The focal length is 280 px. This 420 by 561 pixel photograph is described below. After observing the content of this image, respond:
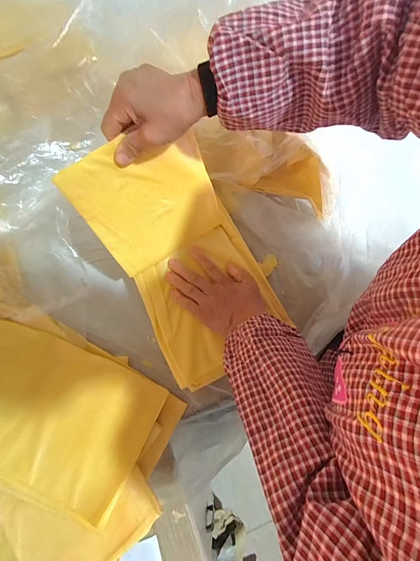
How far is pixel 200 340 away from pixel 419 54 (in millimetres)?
375

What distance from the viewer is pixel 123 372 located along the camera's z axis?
0.425 meters

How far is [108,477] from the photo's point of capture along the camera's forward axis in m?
0.365

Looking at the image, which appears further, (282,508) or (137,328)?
(137,328)

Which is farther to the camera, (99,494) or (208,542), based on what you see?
(208,542)

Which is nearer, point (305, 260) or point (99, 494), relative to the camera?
point (99, 494)

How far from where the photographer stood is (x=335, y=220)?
0.451m

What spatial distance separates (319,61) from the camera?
0.242m

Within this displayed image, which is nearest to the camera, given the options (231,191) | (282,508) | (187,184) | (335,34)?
(282,508)

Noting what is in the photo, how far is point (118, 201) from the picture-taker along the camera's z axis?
0.368 meters

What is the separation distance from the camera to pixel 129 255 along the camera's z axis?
0.413 m

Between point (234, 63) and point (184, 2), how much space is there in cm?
20.9

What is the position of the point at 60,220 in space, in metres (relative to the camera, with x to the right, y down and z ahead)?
(-0.204, -0.082, 0.383)

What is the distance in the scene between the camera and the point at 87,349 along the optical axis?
0.445 metres

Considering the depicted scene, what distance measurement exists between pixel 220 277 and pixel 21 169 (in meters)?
0.348

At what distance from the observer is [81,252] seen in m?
0.512

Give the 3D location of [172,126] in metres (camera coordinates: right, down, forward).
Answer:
(-0.039, -0.161, 0.295)

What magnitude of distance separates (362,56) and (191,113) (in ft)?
0.524

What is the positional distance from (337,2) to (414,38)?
81 millimetres

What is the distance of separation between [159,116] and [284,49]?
0.128 m

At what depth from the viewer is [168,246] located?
0.442 m

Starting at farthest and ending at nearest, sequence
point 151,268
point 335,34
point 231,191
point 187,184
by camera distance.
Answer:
point 231,191
point 151,268
point 187,184
point 335,34

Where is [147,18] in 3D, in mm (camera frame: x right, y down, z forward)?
(-86, -359, 386)
